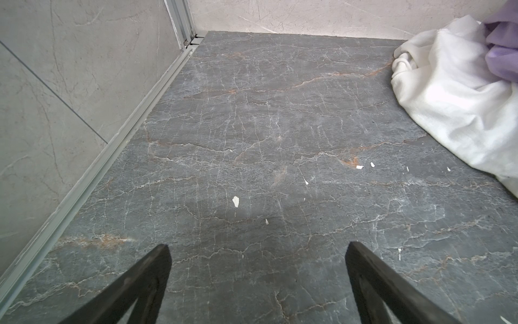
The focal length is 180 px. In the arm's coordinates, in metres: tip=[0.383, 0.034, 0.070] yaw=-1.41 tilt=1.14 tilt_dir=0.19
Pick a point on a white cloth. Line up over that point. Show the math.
White cloth: pixel (457, 100)
Spot straight below the gripper: (261, 275)
Error right in the picture ≈ 0.210 m
Error up in the picture ≈ 0.139 m
Picture right, in the arm's axes = (cos(yaw), sin(yaw)) = (cos(-1.41), sin(-1.41)) = (0.160, -0.987)
Picture up, in the arm's axes = (-sin(yaw), cos(yaw)) = (0.987, 0.160)
Move = error right * picture right + error up * picture up = 0.210 * (0.160, -0.987) + 0.139 * (0.987, 0.160) = (0.171, -0.185) m
Goal = tip + move = (0.383, 0.034) + (0.171, -0.185) = (0.554, -0.151) m
Distance to move = sqrt(0.171^2 + (-0.185)^2) = 0.252 m
Lined up already (within 0.02 m)? 0.252 >= 0.02, so no
